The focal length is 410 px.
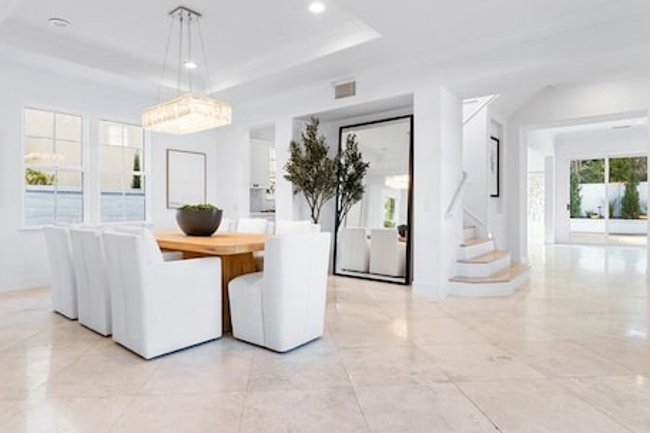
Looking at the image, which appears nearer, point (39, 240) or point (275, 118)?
point (39, 240)

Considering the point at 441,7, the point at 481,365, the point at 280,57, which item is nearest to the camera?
the point at 481,365

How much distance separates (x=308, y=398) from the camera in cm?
221

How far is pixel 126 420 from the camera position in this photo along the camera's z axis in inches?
76.6

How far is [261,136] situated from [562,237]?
804 centimetres

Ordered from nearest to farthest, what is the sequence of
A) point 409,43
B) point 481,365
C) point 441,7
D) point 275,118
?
point 481,365 → point 441,7 → point 409,43 → point 275,118

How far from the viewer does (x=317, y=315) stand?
3116 millimetres

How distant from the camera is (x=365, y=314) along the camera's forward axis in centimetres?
389

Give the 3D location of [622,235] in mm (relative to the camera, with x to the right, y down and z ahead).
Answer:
(7522, 471, 10683)

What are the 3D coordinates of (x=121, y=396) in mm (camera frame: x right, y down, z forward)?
(-1094, 965, 2179)

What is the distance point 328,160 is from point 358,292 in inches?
74.9

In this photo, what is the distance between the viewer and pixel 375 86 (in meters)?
4.93

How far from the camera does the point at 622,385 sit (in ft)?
7.90

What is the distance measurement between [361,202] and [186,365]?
373 cm

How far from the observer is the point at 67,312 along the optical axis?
359 cm

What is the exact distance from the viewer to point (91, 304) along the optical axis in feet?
10.6

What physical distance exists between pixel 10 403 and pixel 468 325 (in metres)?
3.18

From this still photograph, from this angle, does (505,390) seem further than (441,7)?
No

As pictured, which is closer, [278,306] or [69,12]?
[278,306]

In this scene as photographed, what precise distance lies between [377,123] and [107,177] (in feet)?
12.9

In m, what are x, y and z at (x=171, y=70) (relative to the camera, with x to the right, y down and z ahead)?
(-2.08, -1.98, 5.35)

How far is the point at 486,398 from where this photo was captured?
2.24m

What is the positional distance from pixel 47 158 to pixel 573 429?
19.4ft
